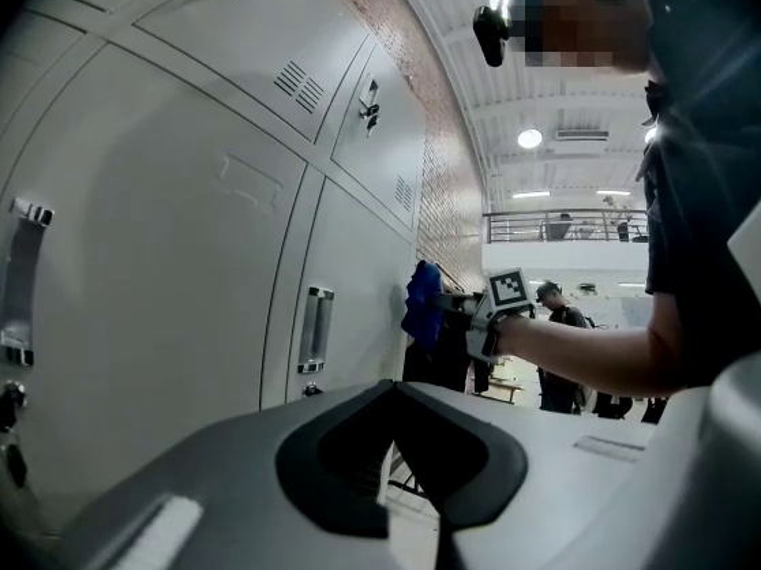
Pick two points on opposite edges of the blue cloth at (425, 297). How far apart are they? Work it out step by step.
Actual size ~ 16.3 cm
Opposite edges: (418, 342), (432, 263)
Size in the image = sqrt((432 - 418)**2 + (342 - 263)**2) = 80 px
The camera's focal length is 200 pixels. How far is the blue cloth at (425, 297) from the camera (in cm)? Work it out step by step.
Distance from the camera = focal length * actual size / size in the image = 200 * 16.3 / 80 = 40.8 cm
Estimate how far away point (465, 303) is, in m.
0.366
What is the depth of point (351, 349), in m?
0.299
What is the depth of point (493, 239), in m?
5.175
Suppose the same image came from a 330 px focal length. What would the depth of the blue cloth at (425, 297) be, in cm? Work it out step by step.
Distance from the camera = focal length * actual size / size in the image = 330 * 16.3 / 80 = 67.2 cm
